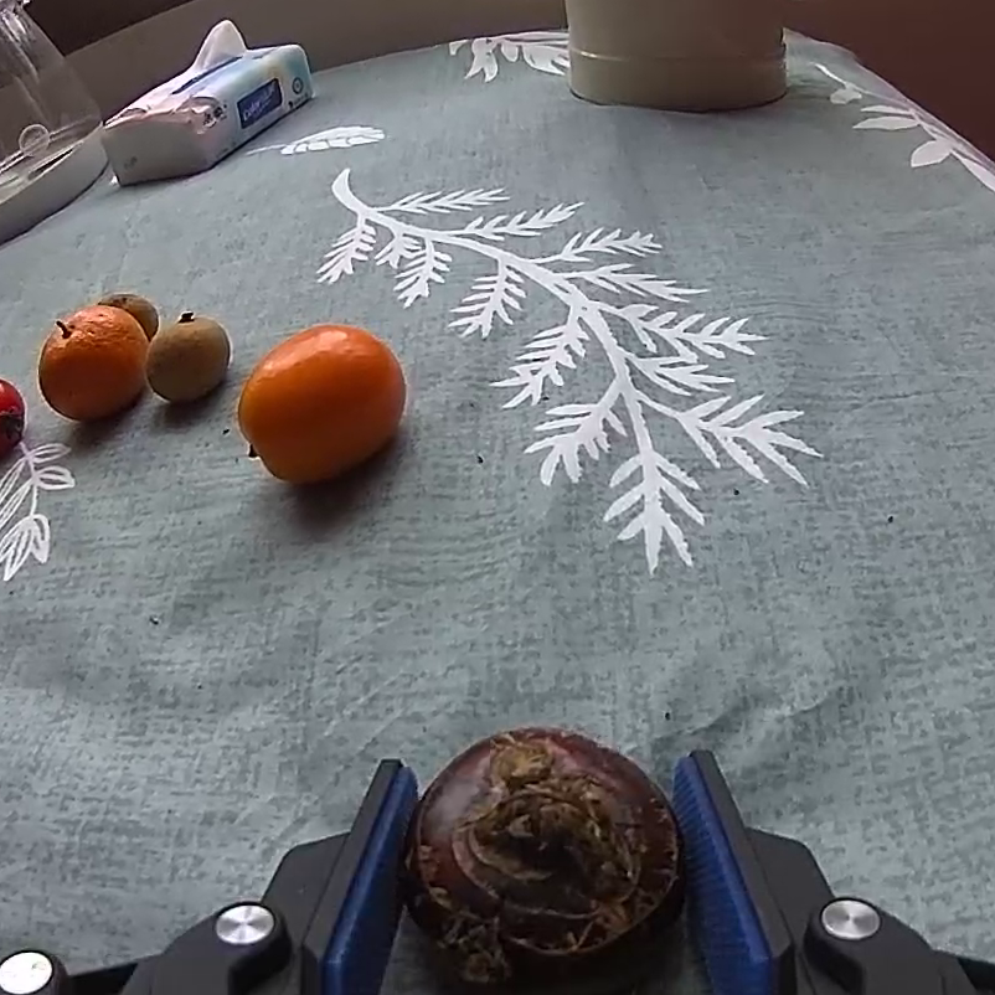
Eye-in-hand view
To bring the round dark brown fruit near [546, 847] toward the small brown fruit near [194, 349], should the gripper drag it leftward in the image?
yes
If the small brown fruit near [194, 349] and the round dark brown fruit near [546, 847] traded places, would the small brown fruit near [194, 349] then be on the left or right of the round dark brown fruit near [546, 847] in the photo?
right
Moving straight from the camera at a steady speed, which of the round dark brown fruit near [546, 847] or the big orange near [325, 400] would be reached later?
the big orange
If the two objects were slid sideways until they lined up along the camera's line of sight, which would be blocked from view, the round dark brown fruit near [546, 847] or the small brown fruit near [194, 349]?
the small brown fruit
